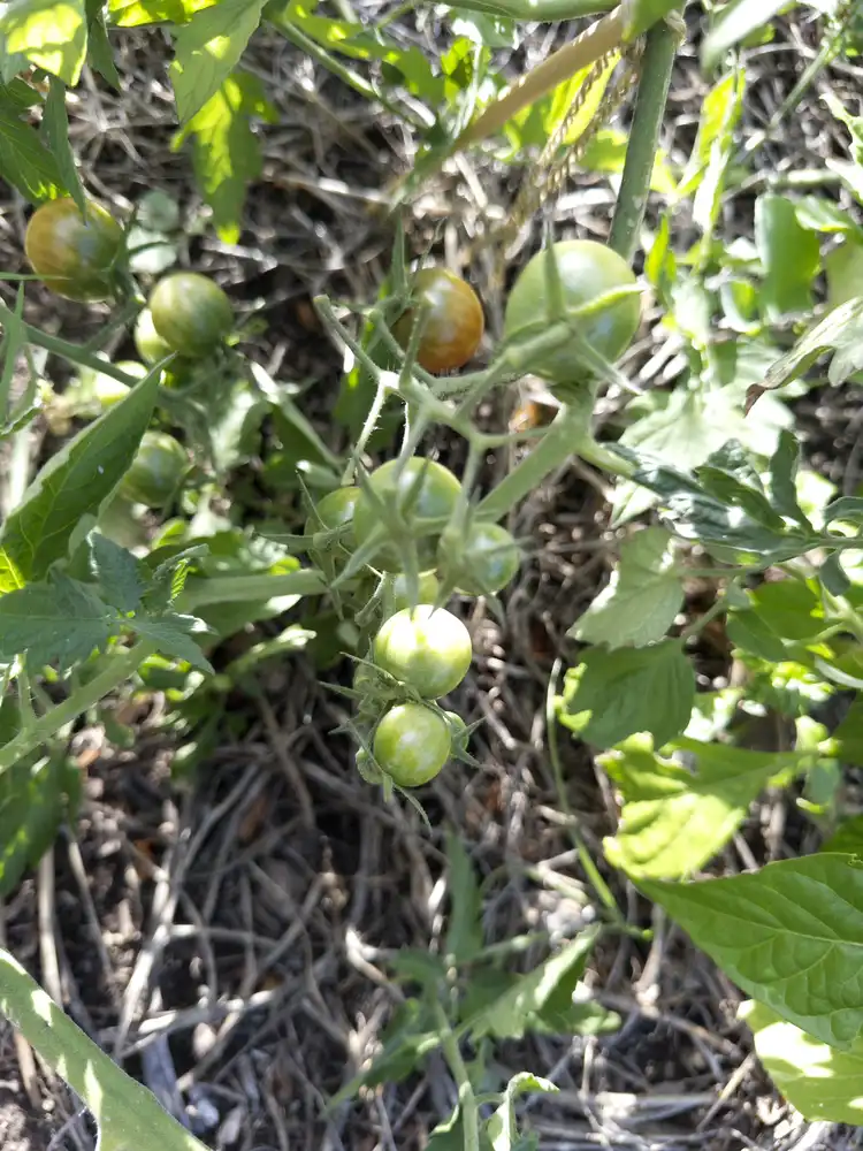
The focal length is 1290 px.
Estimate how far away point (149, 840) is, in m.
0.481
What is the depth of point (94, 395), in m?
0.421
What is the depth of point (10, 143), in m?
0.331
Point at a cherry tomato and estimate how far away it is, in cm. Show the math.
Pixel: (578, 291)
Edge pixels: (548, 379), (597, 244)
Apparent size = √((597 - 548)² + (379 - 244)²) = 144 px
Physical size ≈ 2.9 cm
Depth = focal length × physical size / apparent size = 1290 × 2.9 / 144 = 26.0 cm
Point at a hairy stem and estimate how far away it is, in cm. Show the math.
Pixel: (643, 138)
Edge pixels: (627, 263), (664, 23)
Apparent size = √((664 - 627)² + (263 - 23)²) = 243 px
Physical size ≈ 6.2 cm
Depth = focal length × physical size / apparent size = 1290 × 6.2 / 243 = 32.9 cm
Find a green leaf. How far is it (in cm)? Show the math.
Pixel: (686, 802)
Edge pixels: (605, 841), (792, 752)
Apparent size = √((792 - 605)² + (841 - 752)²) = 207 px
Physical size ≈ 6.8 cm
Depth = focal length × physical size / apparent size = 1290 × 6.8 / 207 = 42.4 cm
